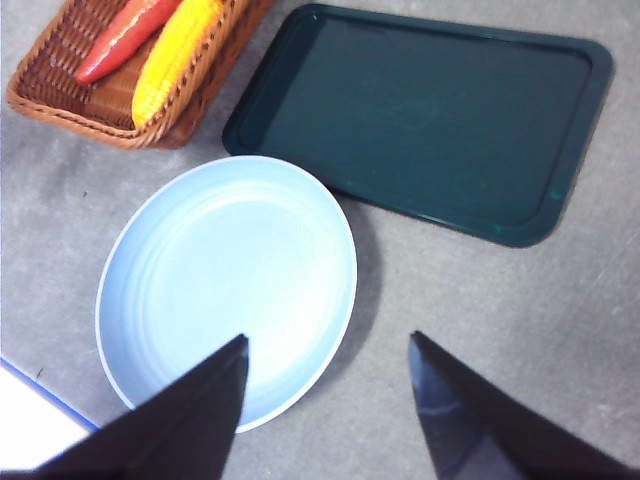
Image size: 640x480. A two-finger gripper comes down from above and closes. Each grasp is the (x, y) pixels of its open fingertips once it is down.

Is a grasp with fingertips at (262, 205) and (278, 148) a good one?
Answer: Yes

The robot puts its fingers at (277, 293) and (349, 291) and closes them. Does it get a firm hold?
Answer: No

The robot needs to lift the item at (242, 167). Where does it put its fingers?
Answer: [[276, 199], [298, 160]]

